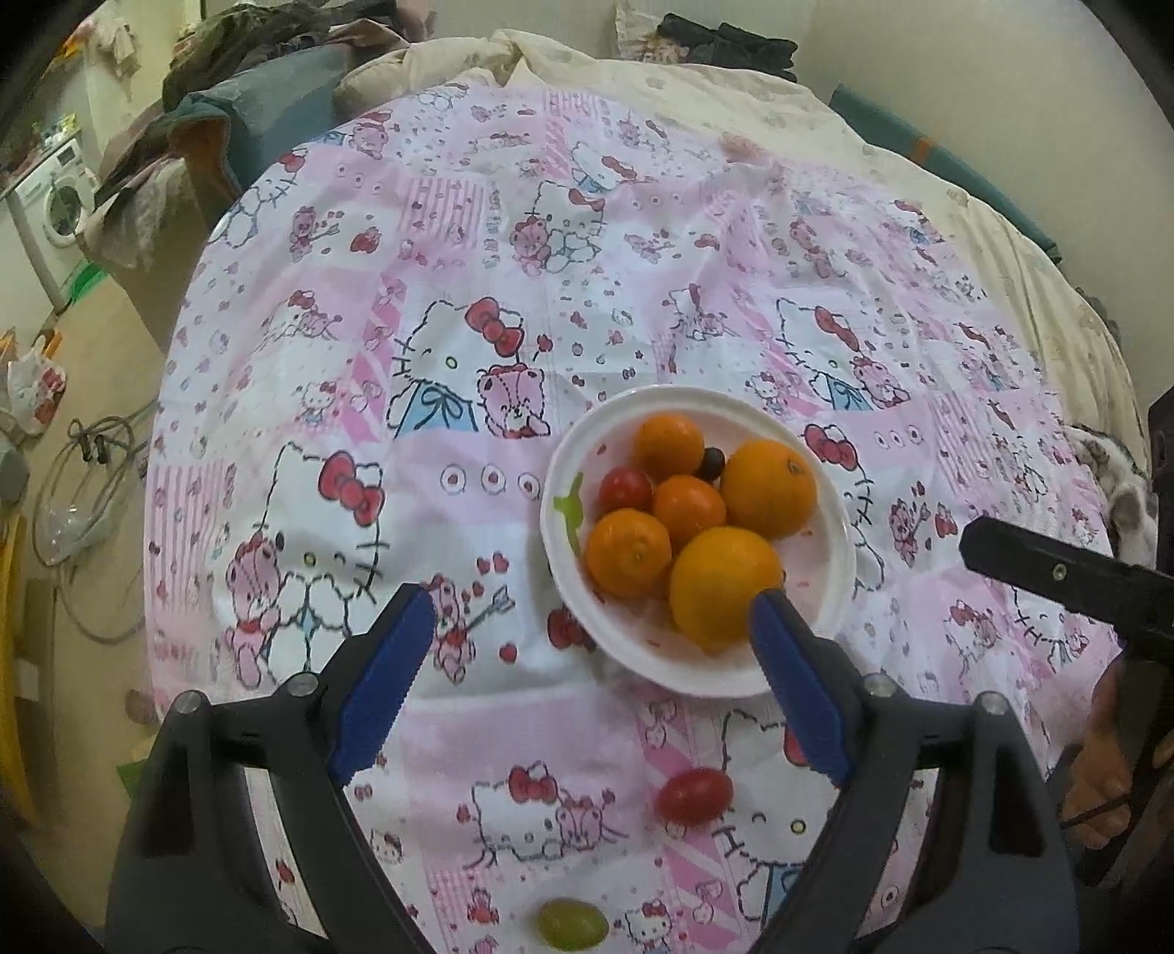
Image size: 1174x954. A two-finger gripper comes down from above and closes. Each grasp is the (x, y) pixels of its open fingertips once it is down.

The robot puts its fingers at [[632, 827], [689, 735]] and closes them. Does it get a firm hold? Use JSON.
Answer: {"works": false, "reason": "slips"}

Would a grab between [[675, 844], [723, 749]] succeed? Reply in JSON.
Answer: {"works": true}

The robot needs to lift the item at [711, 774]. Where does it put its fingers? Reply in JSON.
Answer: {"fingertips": [[663, 839], [716, 748]]}

